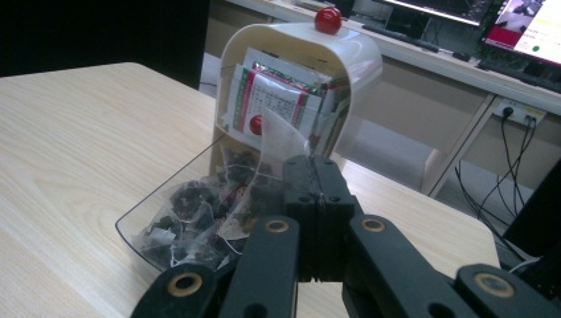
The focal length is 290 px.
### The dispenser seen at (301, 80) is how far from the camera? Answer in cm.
About 25.3 centimetres

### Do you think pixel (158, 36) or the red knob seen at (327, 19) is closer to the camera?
The red knob seen at (327, 19)

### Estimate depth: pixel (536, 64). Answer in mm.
About 1483 millimetres

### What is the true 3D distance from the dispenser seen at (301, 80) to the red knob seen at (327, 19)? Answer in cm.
About 6.8 centimetres

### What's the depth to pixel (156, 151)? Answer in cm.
About 41.1 centimetres

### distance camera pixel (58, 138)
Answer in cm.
About 38.4 centimetres

